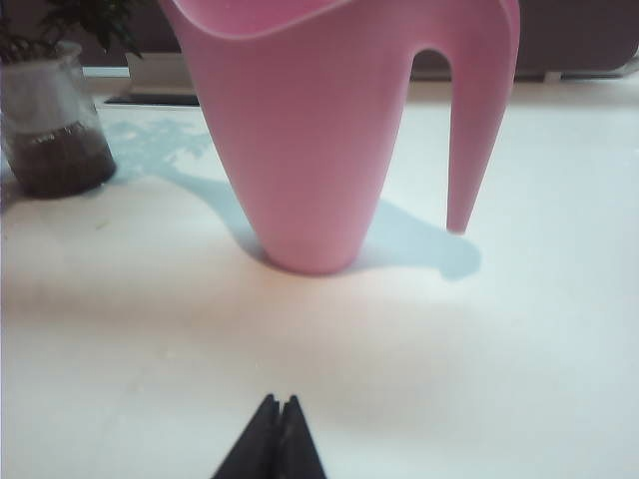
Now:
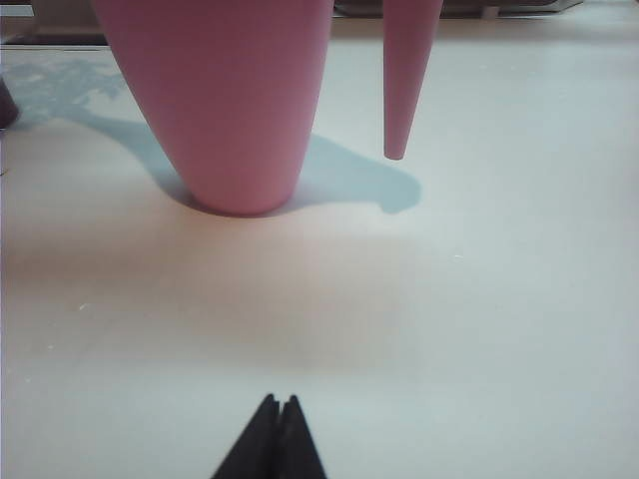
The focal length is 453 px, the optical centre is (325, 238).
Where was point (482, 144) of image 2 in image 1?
[544, 213]
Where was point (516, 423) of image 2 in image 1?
out of view
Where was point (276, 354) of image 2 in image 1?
[338, 415]
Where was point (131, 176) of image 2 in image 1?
[211, 231]
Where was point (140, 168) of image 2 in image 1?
[219, 224]
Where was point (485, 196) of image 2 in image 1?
[547, 267]
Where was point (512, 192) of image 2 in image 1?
[575, 264]
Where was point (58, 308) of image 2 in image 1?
[146, 354]
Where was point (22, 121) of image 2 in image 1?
[119, 176]
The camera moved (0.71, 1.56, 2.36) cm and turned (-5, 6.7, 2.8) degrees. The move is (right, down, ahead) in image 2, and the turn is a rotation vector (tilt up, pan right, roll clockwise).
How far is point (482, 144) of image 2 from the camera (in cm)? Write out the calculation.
Same point in image 1: (544, 213)
Lens distortion: small
Corrected for the turn = (544, 213) rotated by (5, -6.7, -2.8) degrees = (481, 166)
Shift in y = 166 - 144 = 22 px
Pixels from centre = 166 - 238 = -72 px
Depth = (focal length * move down - pixels from centre * move ahead) / shift = (453 * 1.56 - (-72) * 2.36) / 22 = (706.68 - (-169.92)) / 22 = 876.6 / 22 = 39.8 cm
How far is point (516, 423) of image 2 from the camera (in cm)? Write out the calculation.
Same point in image 1: out of view, so can't triangulate
Estimated depth: about 21.0 cm
